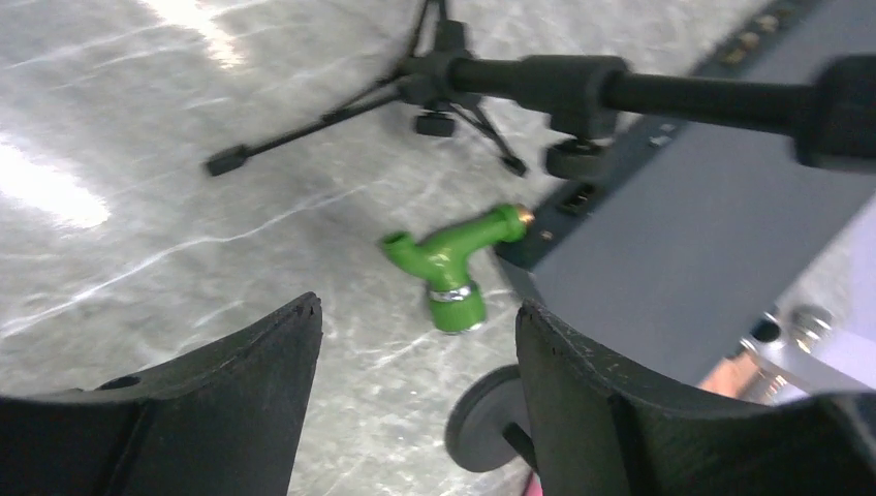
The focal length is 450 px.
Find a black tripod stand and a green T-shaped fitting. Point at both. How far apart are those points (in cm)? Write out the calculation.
Black tripod stand: at (444, 72), depth: about 19.3 cm
Green T-shaped fitting: at (449, 253), depth: about 29.1 cm
Difference across the image: about 7.9 cm
Depth difference = 29.1 - 19.3 = 9.8 cm
Total distance = sqrt(difference across the image^2 + depth difference^2) = sqrt(7.9^2 + 9.8^2) = 12.6 cm
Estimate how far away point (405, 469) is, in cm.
38.2
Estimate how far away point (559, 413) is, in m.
0.095
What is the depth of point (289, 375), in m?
0.115
